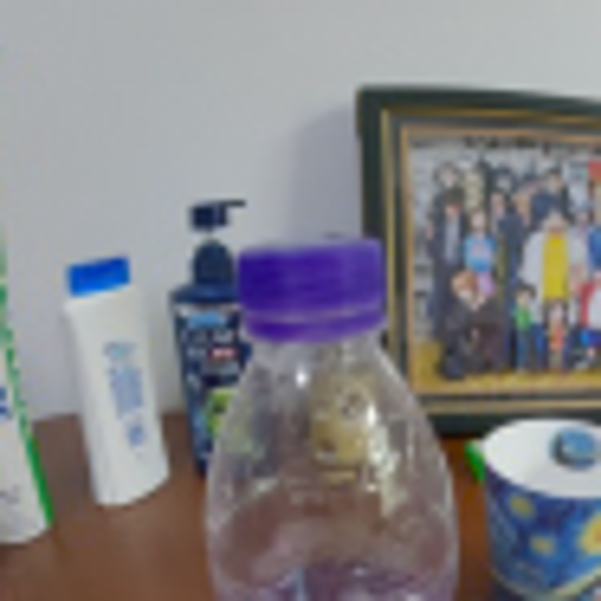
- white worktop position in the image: not found
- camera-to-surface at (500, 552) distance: 10 in
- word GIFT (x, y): not found
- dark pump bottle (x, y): (216, 313)
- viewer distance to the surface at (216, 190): 24 in
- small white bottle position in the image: (113, 378)
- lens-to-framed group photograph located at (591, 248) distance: 20 in
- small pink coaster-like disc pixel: small pink coaster-like disc not visible
